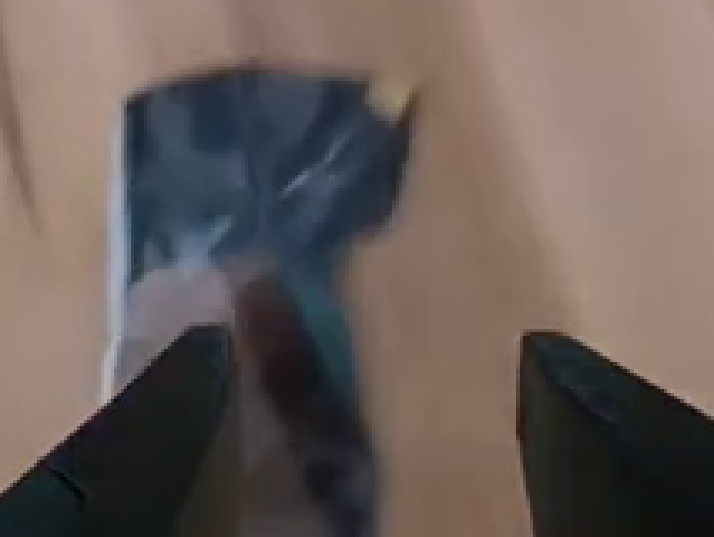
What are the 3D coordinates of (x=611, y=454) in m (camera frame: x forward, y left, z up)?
(0.083, -0.019, -0.014)

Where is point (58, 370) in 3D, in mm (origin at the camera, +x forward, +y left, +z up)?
(221, 61, -21)

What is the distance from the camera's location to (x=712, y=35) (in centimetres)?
22.8

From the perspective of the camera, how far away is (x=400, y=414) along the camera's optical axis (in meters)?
0.214

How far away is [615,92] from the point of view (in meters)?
0.227

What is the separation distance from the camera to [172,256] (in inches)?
8.84

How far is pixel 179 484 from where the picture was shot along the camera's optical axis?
73 mm

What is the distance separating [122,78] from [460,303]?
8.8cm

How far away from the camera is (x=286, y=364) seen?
21.8 cm

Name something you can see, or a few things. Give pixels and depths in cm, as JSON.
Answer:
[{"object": "bin", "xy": [259, 303], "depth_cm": 22.1}]

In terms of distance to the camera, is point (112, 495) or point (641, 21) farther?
point (641, 21)

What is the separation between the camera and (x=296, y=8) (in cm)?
23.6

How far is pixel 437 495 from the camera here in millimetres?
211

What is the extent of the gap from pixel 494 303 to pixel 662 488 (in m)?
0.143

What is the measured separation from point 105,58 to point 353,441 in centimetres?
10.0

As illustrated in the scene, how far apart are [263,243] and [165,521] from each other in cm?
15.7

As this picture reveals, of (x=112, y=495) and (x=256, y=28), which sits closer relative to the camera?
(x=112, y=495)
